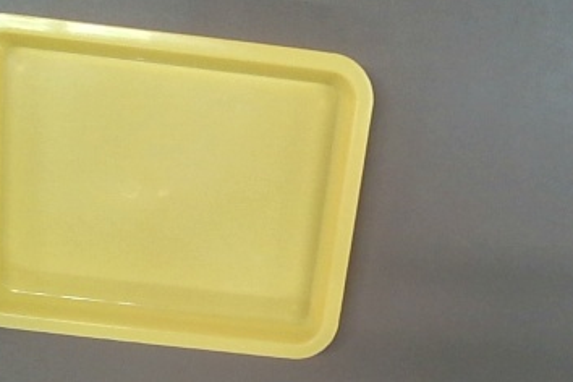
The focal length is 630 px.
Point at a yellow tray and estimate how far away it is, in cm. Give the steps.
Position in the image: (164, 42)
Edges: (135, 342), (171, 35)
Apparent span = sqrt((171 - 135)**2 + (342 - 35)**2) = 309 px
Real span ~ 26.4 cm
Depth = focal length * real span / apparent span = 630 * 26.4 / 309 = 53.8 cm
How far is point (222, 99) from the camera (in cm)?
53.3
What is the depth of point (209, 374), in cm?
59.6
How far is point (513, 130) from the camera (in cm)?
53.9
